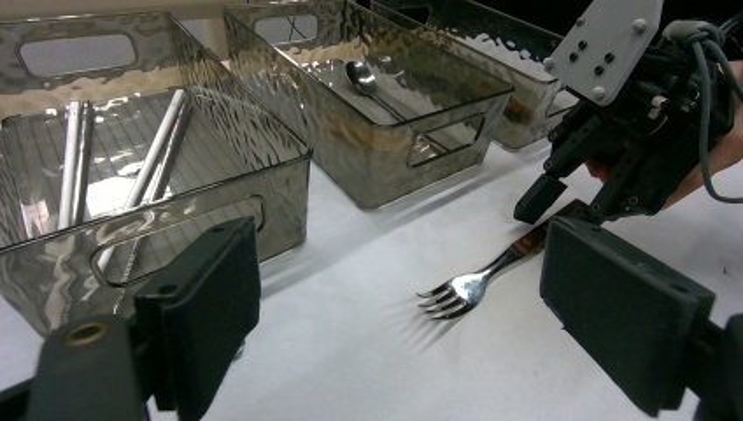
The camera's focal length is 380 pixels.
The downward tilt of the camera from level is 42°.
